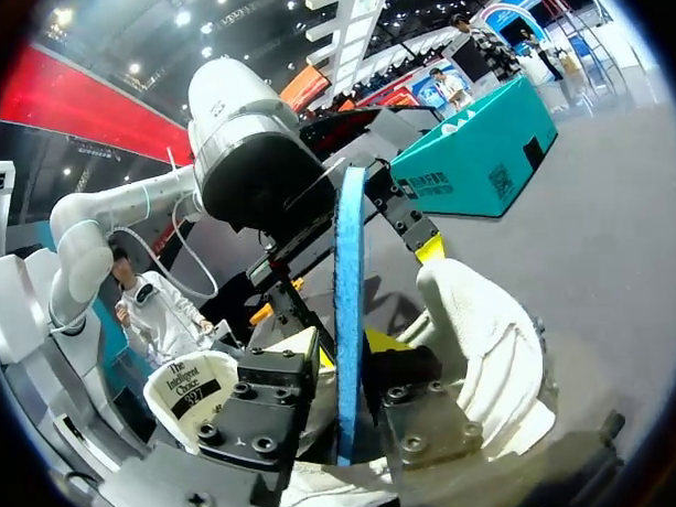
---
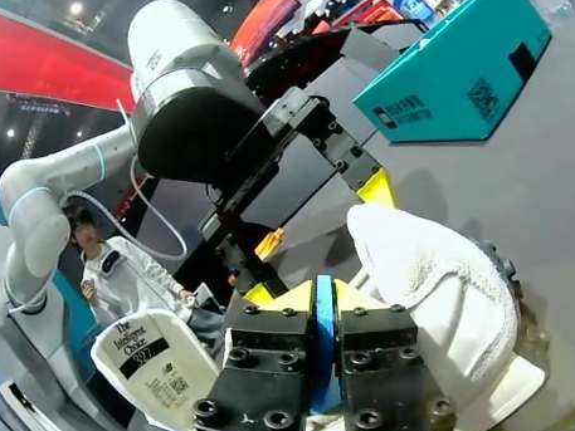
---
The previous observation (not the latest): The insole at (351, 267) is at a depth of 74 mm.
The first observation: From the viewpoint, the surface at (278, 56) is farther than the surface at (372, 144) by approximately 1963 mm.
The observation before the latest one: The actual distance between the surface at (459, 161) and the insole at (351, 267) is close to 297 mm.
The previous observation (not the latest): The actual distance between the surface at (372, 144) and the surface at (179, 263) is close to 2669 mm.
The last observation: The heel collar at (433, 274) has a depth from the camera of 81 mm.
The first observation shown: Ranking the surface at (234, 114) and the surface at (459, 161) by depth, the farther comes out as the surface at (459, 161).
